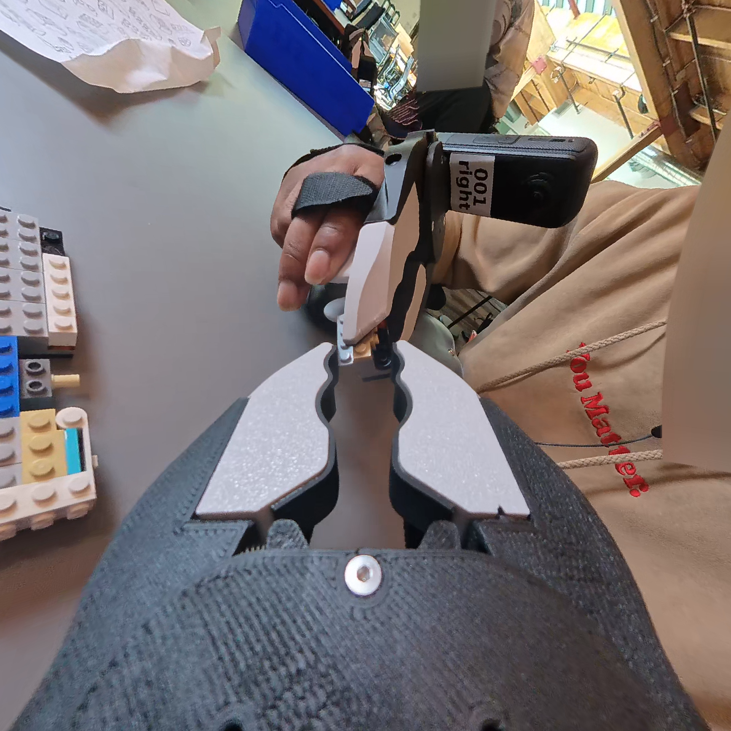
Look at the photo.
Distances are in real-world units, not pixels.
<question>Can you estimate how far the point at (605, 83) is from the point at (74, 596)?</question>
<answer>729.7cm</answer>
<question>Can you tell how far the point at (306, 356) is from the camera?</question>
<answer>11.3cm</answer>
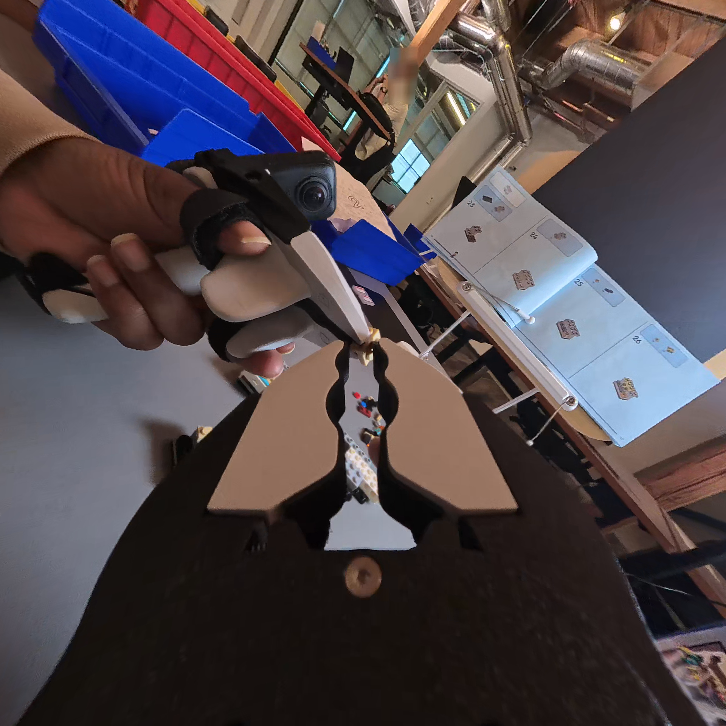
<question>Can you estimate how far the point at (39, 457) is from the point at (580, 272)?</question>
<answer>50.7cm</answer>
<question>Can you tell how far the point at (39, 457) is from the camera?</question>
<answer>14.2cm</answer>
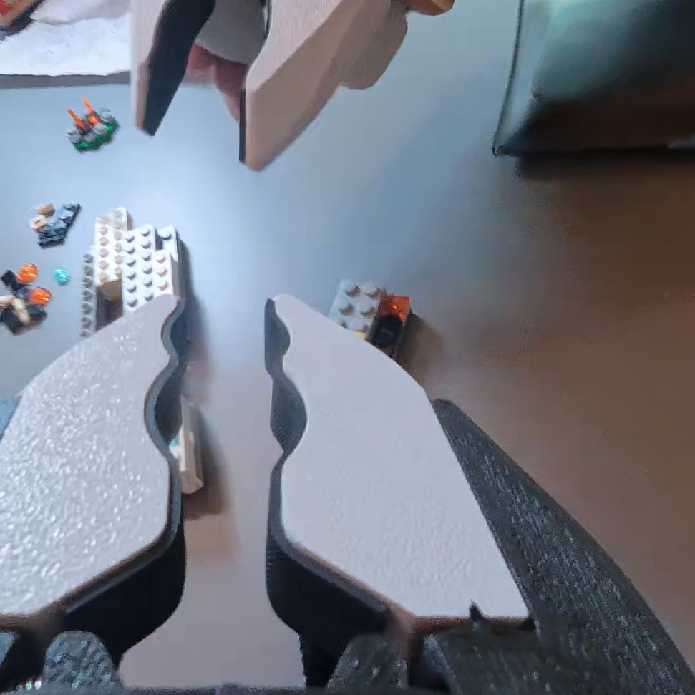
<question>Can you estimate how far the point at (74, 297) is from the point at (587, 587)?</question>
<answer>25.8cm</answer>
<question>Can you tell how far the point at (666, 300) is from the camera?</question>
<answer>21.2cm</answer>
